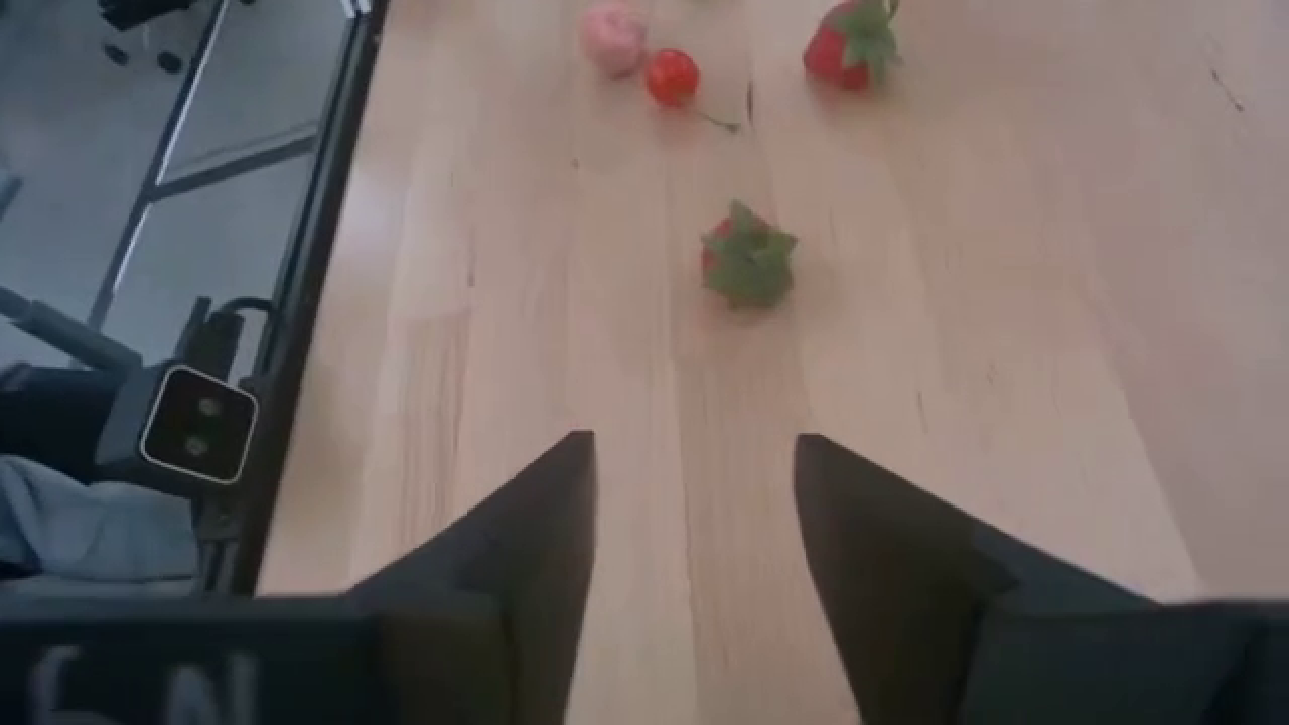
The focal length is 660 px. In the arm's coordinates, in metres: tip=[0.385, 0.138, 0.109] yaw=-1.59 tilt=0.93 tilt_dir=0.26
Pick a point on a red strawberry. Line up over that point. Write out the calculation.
Red strawberry: pixel (848, 57)
Going straight down, the gripper lands at: (806, 595)
Gap right in the image ≈ 0.045 m
Gap up in the image ≈ 0.202 m
Image right, in the arm's axes = (cos(yaw), sin(yaw)) = (cos(-1.59), sin(-1.59)) = (-0.019, -1.000)
Image up, in the arm's axes = (-sin(yaw), cos(yaw)) = (1.000, -0.019)
Move = gap right · image right + gap up · image up = 0.045 · (-0.019, -1.000) + 0.202 · (1.000, -0.019) = (0.201, -0.049) m
Target = tip + move = (0.385, 0.138) + (0.201, -0.049) = (0.586, 0.089) m
Distance to move = √(0.201² + (-0.049)²) = 0.207 m
Lined up already (within 0.02 m)? 0.207 ≥ 0.02, so no
